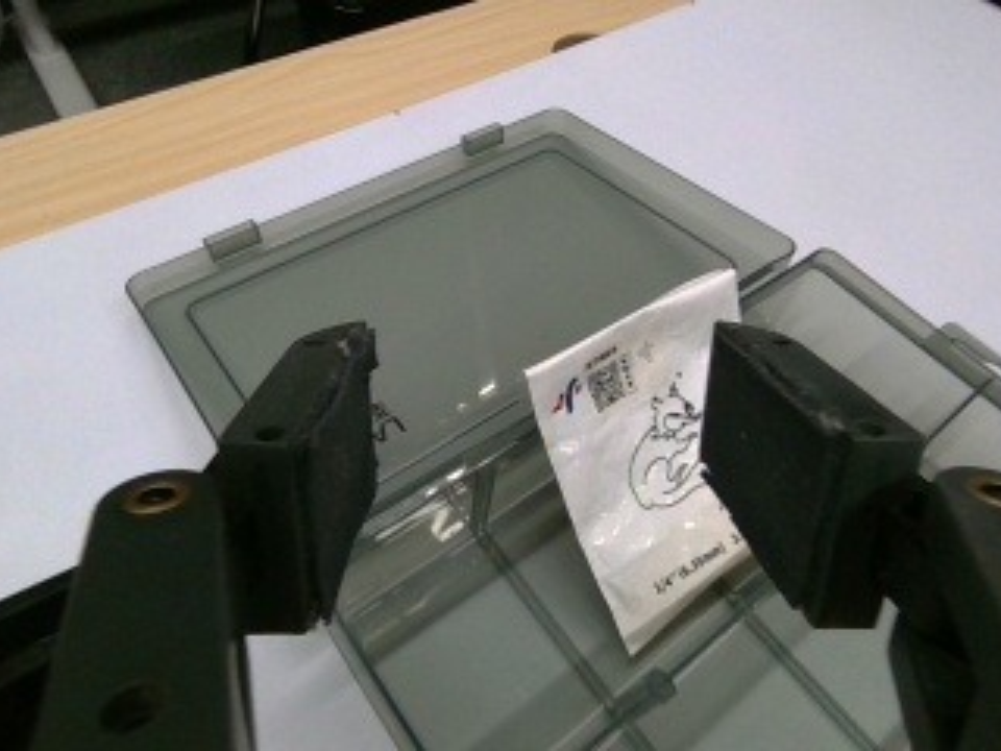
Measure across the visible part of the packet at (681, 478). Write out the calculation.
Physical size ~ 7.7 cm
Endpoints: (624, 317), (717, 576)
Size in the image = sqrt((717 - 624)**2 + (576 - 317)**2) = 275 px
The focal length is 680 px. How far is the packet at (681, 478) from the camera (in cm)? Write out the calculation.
Depth = focal length * physical size / size in the image = 680 * 7.7 / 275 = 19.0 cm
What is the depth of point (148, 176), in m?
0.303
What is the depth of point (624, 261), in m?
0.263
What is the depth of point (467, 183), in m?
0.285
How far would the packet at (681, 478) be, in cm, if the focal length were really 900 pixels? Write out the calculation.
Depth = focal length * physical size / size in the image = 900 * 7.7 / 275 = 25.2 cm
